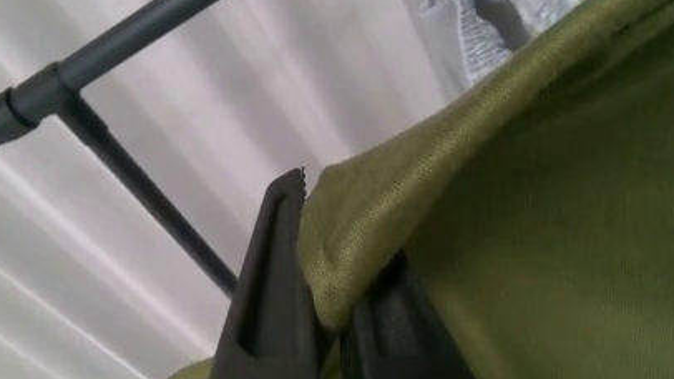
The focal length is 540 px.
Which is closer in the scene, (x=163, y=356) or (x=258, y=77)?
(x=258, y=77)

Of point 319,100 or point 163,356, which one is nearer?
point 319,100

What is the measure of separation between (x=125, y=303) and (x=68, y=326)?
16.1 centimetres

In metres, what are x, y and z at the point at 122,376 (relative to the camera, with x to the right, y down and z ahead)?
(-0.605, 0.528, 1.432)

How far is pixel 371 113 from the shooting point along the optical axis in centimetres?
116.5

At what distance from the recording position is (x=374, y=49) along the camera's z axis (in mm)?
1084

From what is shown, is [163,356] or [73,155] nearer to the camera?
[73,155]

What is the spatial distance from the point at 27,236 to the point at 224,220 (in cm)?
44.5

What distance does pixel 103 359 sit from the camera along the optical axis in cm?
138.0

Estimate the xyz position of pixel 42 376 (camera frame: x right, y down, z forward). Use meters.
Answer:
(-0.800, 0.510, 1.352)

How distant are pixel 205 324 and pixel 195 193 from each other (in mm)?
429

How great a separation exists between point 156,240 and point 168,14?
3.058 feet

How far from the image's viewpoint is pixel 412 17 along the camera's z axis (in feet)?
3.435

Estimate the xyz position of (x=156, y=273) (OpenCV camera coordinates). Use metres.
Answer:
(-0.442, 0.207, 1.270)

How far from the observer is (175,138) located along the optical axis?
1.085m

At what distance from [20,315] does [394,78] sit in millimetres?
1045

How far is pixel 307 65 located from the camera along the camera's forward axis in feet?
3.486

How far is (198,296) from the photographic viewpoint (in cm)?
134.5

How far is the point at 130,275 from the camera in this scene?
1.251 m

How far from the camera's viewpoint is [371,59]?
1096 mm

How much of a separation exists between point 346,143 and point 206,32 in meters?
0.387
